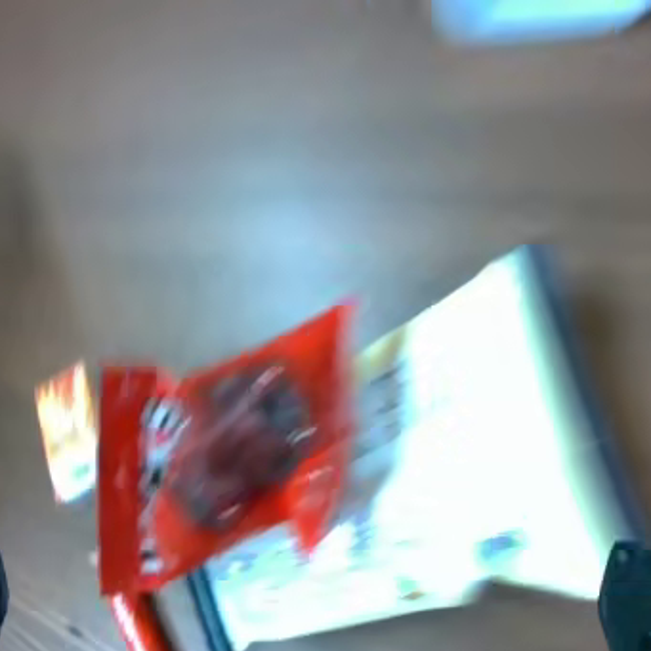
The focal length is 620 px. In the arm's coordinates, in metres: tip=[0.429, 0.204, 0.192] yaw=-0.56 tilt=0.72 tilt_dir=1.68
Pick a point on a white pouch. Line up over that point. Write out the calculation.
White pouch: pixel (482, 476)
Where the gripper would land: (503, 481)
Error right in the picture ≈ -0.009 m
Error up in the picture ≈ 0.001 m
Picture right, in the arm's axes = (cos(yaw), sin(yaw)) = (cos(-0.56), sin(-0.56)) = (0.847, -0.531)
Picture up, in the arm's axes = (-sin(yaw), cos(yaw)) = (0.531, 0.847)
Move = error right * picture right + error up * picture up = -0.009 * (0.847, -0.531) + 0.001 * (0.531, 0.847) = (-0.007, 0.006) m
Target = tip + move = (0.429, 0.204) + (-0.007, 0.006) = (0.422, 0.210) m
Distance to move = sqrt((-0.007)^2 + 0.006^2) = 0.009 m
Already lined up (within 0.02 m)? 0.009 < 0.02, so yes
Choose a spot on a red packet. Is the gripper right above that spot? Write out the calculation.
Red packet: pixel (224, 449)
Where the gripper would land: (503, 481)
Error right in the picture ≈ -0.110 m
Error up in the picture ≈ 0.009 m
Picture right, in the arm's axes = (cos(yaw), sin(yaw)) = (cos(-0.56), sin(-0.56)) = (0.847, -0.531)
Picture up, in the arm's axes = (-sin(yaw), cos(yaw)) = (0.531, 0.847)
Move = error right * picture right + error up * picture up = -0.110 * (0.847, -0.531) + 0.009 * (0.531, 0.847) = (-0.088, 0.066) m
Target = tip + move = (0.429, 0.204) + (-0.088, 0.066) = (0.341, 0.270) m
Distance to move = sqrt((-0.088)^2 + 0.066^2) = 0.110 m
Lined up (within 0.02 m)? 0.110 >= 0.02, so no
